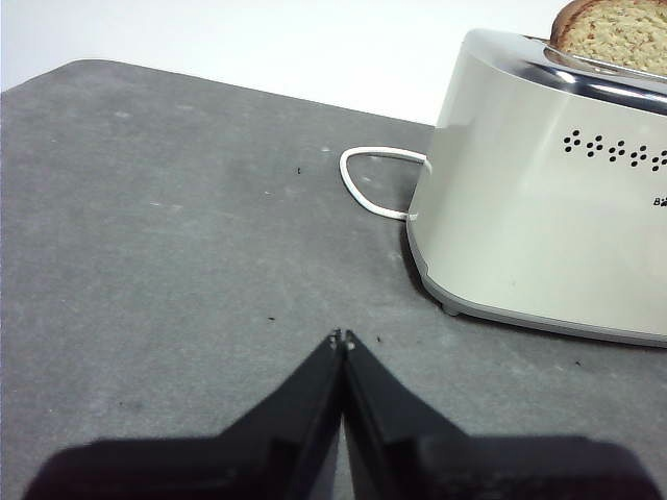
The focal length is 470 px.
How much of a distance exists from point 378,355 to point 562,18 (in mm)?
268

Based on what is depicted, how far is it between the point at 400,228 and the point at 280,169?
151mm

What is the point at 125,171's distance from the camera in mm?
437

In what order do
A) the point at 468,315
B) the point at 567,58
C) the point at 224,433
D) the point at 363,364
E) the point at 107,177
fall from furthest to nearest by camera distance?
the point at 107,177 > the point at 468,315 > the point at 567,58 > the point at 363,364 > the point at 224,433

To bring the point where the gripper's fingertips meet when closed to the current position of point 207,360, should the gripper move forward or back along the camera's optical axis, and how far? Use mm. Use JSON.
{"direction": "forward", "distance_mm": 139}

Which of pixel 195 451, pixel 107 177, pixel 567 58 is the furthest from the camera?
pixel 107 177

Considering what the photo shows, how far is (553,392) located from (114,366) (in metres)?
0.27

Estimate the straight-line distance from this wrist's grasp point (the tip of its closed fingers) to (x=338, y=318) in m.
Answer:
0.19

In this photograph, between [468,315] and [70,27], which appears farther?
[70,27]

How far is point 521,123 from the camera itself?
270 mm

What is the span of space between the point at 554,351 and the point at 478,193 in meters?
0.13

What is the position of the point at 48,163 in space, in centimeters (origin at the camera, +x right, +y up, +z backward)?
(-26.0, 7.8, -42.2)

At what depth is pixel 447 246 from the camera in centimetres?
32.8

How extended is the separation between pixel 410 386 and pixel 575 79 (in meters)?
0.20

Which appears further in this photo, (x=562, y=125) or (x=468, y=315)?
(x=468, y=315)

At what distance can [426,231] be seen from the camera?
0.35 meters

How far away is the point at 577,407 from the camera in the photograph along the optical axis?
29.8 cm

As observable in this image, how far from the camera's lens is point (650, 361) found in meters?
0.35

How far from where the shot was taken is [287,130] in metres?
0.61

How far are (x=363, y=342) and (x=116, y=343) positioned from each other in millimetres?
148

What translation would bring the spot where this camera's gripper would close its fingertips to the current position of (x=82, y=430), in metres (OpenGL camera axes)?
(-0.121, -0.058, -0.090)

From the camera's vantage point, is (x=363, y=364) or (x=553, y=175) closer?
(x=363, y=364)

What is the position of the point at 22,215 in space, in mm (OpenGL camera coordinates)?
(-236, 26, -351)

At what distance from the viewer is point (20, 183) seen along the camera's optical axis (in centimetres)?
38.5

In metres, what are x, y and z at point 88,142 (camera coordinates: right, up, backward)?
(-0.251, 0.108, -0.471)

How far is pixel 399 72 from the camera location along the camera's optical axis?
2.415ft

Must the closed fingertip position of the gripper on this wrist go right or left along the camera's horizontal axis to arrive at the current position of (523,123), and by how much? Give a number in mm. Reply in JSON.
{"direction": "right", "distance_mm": 103}
